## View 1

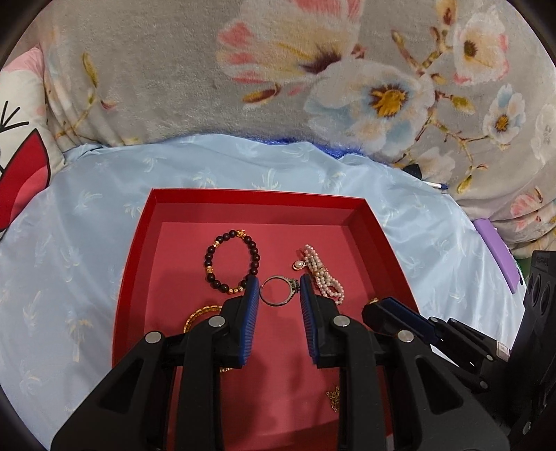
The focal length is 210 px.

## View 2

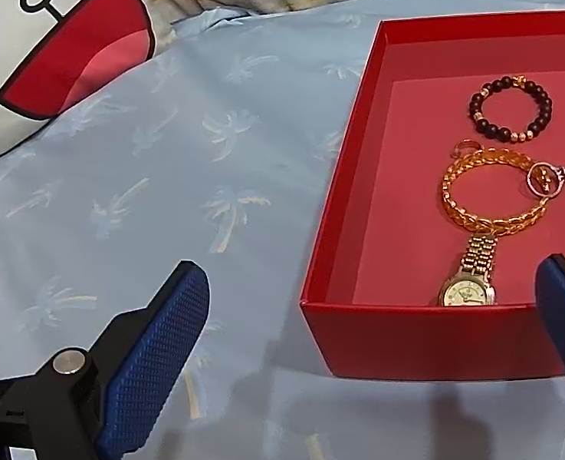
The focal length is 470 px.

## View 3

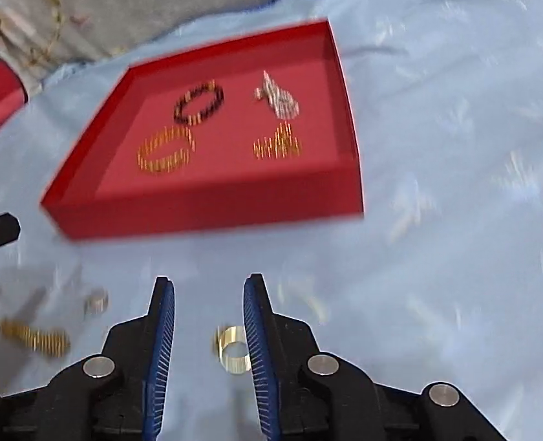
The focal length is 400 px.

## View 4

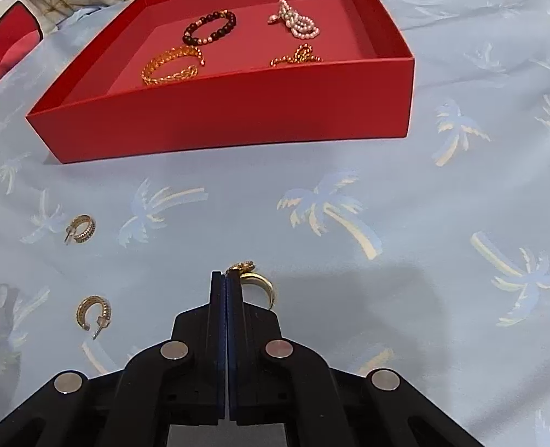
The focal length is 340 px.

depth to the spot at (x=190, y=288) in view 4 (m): 0.143
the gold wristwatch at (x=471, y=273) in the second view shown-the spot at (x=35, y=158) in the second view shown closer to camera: gold wristwatch at (x=471, y=273) in the second view shown
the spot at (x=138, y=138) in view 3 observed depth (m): 0.404
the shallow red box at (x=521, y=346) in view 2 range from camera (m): 0.135
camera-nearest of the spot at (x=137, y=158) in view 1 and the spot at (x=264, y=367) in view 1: spot at (x=264, y=367) in view 1
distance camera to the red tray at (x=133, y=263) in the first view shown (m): 0.141
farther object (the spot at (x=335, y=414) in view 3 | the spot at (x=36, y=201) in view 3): spot at (x=36, y=201) in view 3
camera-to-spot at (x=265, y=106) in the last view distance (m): 0.166
